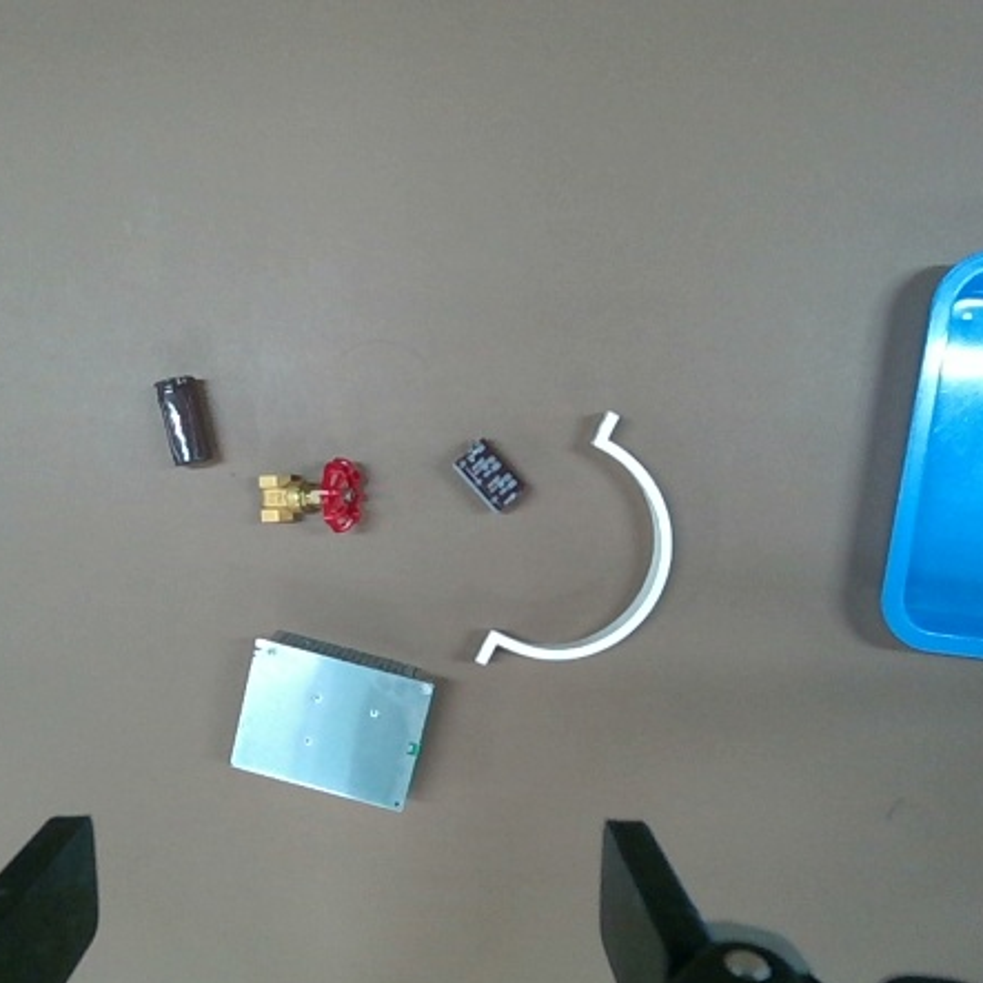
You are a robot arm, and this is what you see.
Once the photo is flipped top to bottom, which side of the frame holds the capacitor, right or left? Left.
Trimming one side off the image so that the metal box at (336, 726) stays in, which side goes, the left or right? Right.
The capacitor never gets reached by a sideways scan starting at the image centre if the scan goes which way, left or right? Right.
